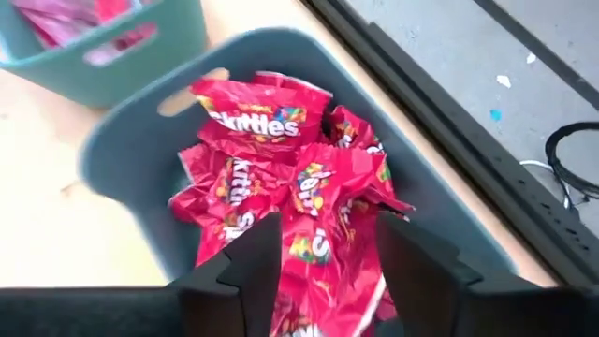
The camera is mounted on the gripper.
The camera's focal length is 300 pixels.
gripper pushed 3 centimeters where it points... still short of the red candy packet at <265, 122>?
Yes.
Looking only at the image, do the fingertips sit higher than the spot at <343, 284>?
Yes.
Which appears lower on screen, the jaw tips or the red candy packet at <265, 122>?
In the frame, the jaw tips appear lower than the red candy packet at <265, 122>.
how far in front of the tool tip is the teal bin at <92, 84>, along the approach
About 11.8 centimeters, forward only.
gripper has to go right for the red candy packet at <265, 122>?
No.
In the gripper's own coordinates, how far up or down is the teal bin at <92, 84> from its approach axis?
For the arm to point straight at the teal bin at <92, 84>, its up/down shift in the gripper's frame is 3.8 centimeters up.
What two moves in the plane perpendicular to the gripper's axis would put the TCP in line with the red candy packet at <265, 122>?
Go 3.1 centimeters to the left and 2.1 centimeters up.
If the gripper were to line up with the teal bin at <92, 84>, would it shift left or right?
Left.
